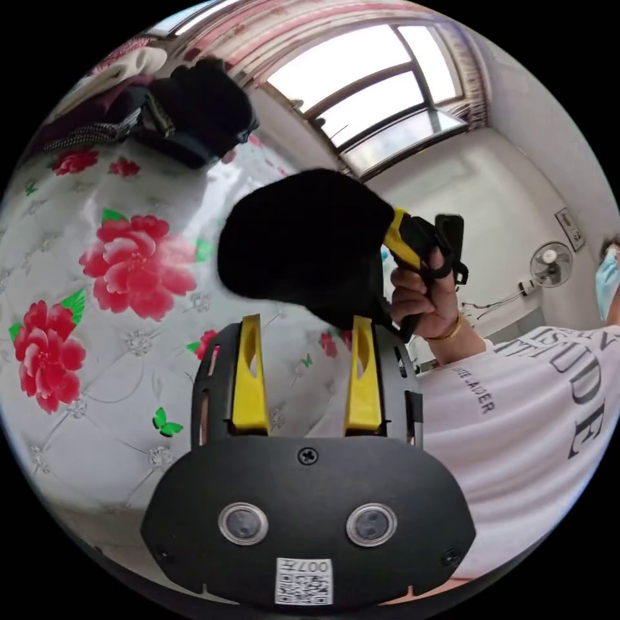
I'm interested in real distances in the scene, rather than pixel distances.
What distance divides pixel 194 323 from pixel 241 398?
20.0 cm

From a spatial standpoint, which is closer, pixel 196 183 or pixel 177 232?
pixel 177 232

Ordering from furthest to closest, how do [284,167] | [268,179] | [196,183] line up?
[284,167] → [268,179] → [196,183]

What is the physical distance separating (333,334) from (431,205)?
5.586 ft

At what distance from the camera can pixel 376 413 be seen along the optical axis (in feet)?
0.209

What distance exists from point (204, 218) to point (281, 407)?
1.268 ft

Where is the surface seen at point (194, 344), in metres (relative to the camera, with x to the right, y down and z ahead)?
(-0.153, 0.037, 0.207)

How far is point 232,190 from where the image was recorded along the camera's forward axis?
1.389 ft

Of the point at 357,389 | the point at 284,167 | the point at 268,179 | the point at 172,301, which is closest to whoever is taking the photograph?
the point at 357,389

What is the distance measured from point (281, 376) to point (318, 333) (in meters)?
0.184

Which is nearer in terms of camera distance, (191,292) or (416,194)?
(191,292)

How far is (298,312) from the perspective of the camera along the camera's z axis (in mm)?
427

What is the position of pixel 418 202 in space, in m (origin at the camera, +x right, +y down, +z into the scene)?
(1.010, -1.079, 1.361)

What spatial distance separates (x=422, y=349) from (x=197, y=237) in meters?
1.562

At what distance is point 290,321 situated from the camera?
389 millimetres

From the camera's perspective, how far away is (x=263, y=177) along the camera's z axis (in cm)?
63.9

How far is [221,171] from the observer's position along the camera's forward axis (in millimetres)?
417

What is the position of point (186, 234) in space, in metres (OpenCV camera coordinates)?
(-0.221, -0.143, 0.256)

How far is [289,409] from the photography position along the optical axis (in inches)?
11.01

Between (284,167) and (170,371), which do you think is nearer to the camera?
(170,371)

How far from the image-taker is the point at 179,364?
18.0cm

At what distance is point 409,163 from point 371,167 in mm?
530

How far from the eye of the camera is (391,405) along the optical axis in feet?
0.219
